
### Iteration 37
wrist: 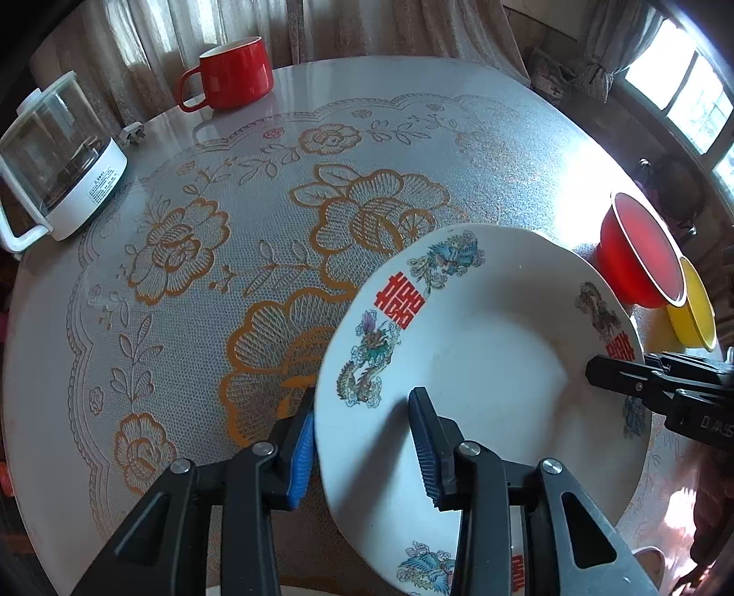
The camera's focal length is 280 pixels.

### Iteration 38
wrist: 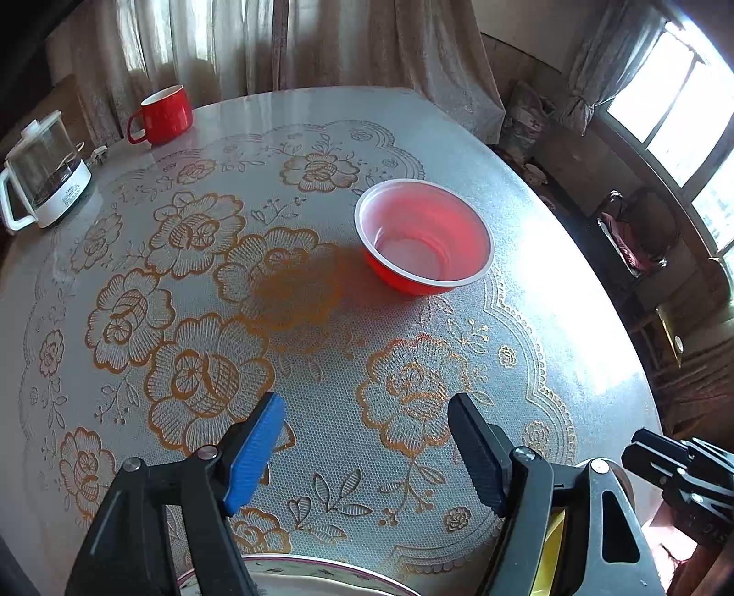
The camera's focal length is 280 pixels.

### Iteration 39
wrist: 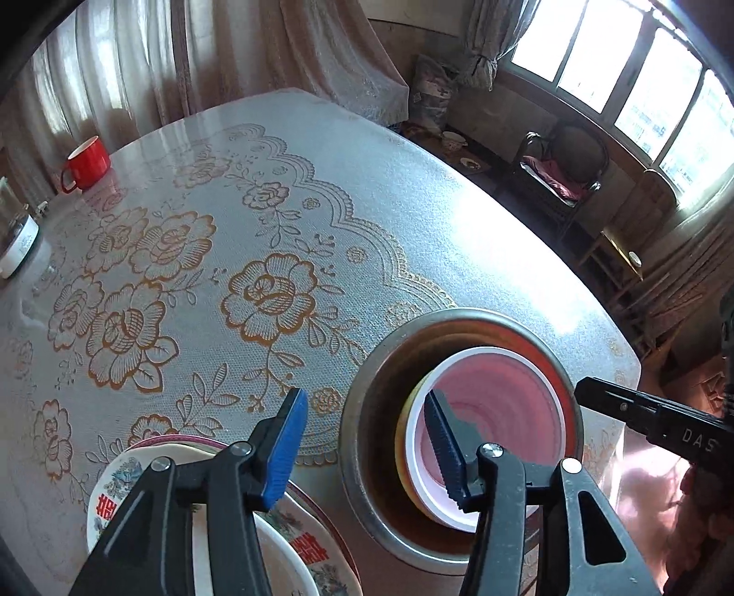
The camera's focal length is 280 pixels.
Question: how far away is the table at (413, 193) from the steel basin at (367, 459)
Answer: 31.2 cm

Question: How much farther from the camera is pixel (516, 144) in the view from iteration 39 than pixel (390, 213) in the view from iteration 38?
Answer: 141.2 cm

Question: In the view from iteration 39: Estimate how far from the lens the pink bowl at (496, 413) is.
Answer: 18.2 cm

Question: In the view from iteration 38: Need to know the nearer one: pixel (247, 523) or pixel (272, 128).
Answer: Pixel (247, 523)

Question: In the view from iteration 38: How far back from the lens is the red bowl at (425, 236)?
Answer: 25.8 cm

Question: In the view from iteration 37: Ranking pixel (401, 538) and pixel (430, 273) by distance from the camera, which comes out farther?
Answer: Pixel (430, 273)

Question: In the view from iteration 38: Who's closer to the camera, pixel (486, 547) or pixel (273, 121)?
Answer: Pixel (486, 547)

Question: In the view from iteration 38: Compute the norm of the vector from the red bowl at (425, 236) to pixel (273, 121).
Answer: 32.3 cm

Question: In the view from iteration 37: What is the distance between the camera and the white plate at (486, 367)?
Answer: 13.8 cm

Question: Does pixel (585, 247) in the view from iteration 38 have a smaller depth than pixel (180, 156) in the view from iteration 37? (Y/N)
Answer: N

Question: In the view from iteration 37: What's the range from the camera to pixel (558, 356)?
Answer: 14.1 cm

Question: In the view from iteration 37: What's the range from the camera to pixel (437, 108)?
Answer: 25.2 cm

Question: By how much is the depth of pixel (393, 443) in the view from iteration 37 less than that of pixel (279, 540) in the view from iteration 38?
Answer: 2.6 cm

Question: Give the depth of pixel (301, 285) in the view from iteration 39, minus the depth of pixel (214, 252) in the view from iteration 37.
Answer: 8.0 cm

